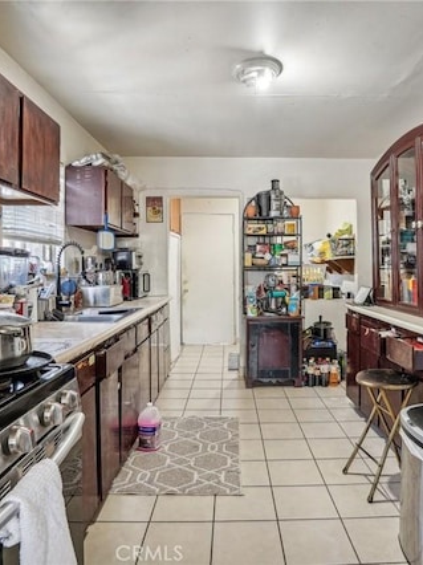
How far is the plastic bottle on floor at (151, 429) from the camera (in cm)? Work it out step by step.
Opposite edges: (149, 402), (149, 450)
Actual span ≈ 34.1 cm
Span in pixels = 450 - 402 = 48 px
Focal length ≈ 390 px
Depth = focal length · actual span / span in pixels = 390 · 34.1 / 48 = 277.1 cm
